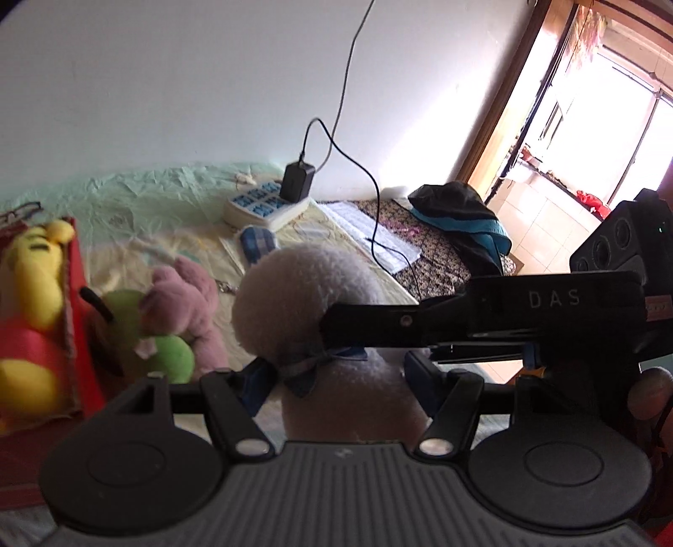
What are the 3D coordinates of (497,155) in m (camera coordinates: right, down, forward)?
(0.740, -0.607, 1.322)

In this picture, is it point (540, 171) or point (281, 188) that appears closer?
point (281, 188)

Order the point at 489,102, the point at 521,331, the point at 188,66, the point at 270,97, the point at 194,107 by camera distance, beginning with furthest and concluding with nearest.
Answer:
the point at 489,102 → the point at 270,97 → the point at 194,107 → the point at 188,66 → the point at 521,331

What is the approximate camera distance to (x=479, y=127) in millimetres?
1169

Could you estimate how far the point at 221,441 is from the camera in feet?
0.200

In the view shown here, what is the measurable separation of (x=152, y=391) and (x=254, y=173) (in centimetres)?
63.8

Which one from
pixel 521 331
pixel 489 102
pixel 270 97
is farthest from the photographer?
pixel 489 102

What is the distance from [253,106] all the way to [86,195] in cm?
39.7

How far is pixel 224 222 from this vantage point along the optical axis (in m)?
0.472

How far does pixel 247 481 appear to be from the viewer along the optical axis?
49 millimetres

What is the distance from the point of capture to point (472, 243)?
1.001 metres

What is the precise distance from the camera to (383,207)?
1.058 m

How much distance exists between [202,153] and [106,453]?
684 mm

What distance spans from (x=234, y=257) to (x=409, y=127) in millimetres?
794

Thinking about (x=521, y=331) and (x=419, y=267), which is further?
(x=419, y=267)

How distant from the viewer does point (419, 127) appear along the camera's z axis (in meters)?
0.967

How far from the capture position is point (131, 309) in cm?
20.2

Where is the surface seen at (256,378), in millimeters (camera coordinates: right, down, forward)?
(-34, 37, 108)

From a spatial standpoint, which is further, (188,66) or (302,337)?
(188,66)

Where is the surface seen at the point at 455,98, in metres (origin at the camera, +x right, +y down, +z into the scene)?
(0.398, -0.662, 0.959)

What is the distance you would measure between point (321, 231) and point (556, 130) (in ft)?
7.781

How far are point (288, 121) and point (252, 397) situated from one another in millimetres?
718

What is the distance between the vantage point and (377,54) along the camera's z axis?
67.0cm
